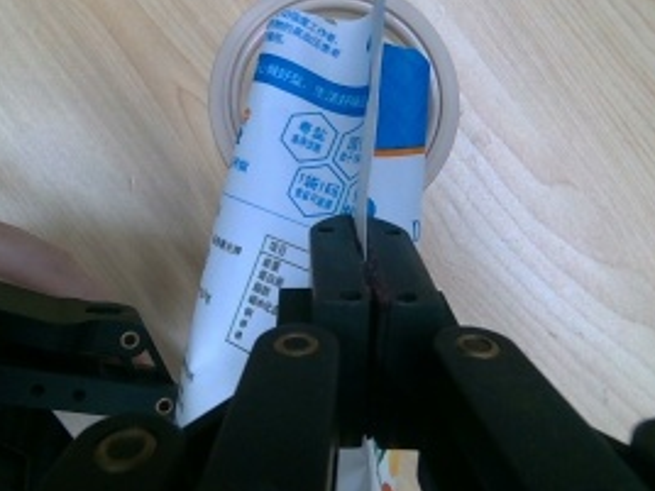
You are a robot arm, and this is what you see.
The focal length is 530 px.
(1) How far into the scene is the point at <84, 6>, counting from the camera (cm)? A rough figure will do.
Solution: 25 cm
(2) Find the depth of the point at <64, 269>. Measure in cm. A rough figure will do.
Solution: 17 cm
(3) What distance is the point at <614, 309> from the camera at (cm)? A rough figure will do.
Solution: 27 cm
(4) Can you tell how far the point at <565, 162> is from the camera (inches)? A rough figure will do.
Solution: 11 in
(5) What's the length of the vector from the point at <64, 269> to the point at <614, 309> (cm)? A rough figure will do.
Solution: 25 cm
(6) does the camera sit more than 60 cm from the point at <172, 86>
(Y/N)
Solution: N
